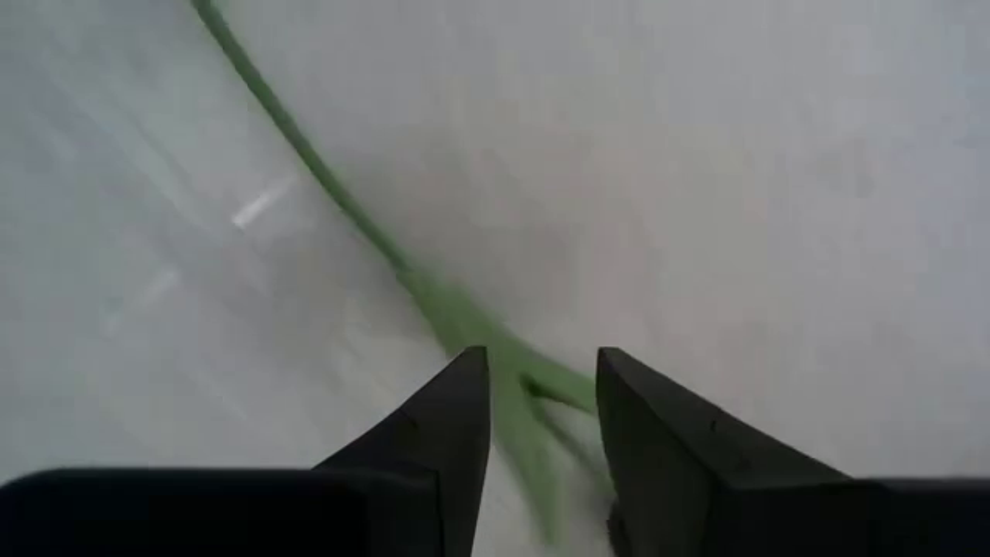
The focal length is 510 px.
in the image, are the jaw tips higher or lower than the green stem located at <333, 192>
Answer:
lower
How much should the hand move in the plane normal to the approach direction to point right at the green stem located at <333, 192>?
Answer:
left: 6.0 centimeters and up: 2.8 centimeters
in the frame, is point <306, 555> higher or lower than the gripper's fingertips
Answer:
lower
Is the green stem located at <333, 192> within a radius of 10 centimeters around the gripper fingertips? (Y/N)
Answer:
Y
